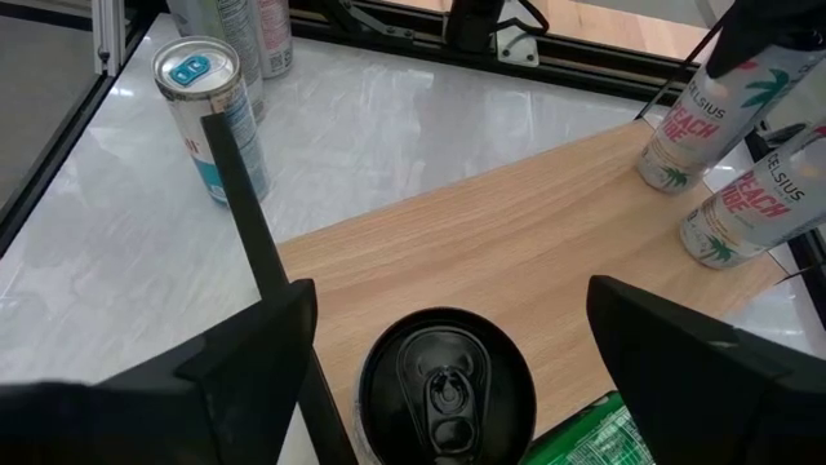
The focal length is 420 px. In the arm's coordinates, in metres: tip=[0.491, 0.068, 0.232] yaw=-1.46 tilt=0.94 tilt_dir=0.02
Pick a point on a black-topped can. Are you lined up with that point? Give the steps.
Black-topped can: pixel (444, 380)
Where the gripper would land if it went straight down: (432, 340)
Gap right in the image: about 0.004 m
Gap up in the image: about -0.011 m
Image right, in the arm's axes = (cos(yaw), sin(yaw)) = (cos(-1.46), sin(-1.46)) = (0.111, -0.994)
Image up, in the arm's axes = (-sin(yaw), cos(yaw)) = (0.994, 0.111)
Move = gap right * image right + gap up * image up = 0.004 * (0.111, -0.994) + (-0.011) * (0.994, 0.111) = (-0.010, -0.005) m
Goal = tip + move = (0.491, 0.068) + (-0.010, -0.005) = (0.481, 0.063) m
Length of the move = sqrt((-0.010)^2 + (-0.005)^2) = 0.011 m
Lined up (within 0.02 m)? 0.011 < 0.02, so yes
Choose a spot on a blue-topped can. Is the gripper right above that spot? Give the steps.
Blue-topped can: pixel (196, 93)
Where the gripper would land if it went straight down: (432, 340)
Gap right in the image: about -0.132 m
Gap up in the image: about 0.164 m
Image right, in the arm's axes = (cos(yaw), sin(yaw)) = (cos(-1.46), sin(-1.46)) = (0.111, -0.994)
Image up, in the arm's axes = (-sin(yaw), cos(yaw)) = (0.994, 0.111)
Move = gap right * image right + gap up * image up = -0.132 * (0.111, -0.994) + 0.164 * (0.994, 0.111) = (0.148, 0.149) m
Goal = tip + move = (0.491, 0.068) + (0.148, 0.149) = (0.639, 0.217) m
Length of the move = sqrt(0.148^2 + 0.149^2) = 0.210 m
Lined up (within 0.02 m)? 0.210 >= 0.02, so no
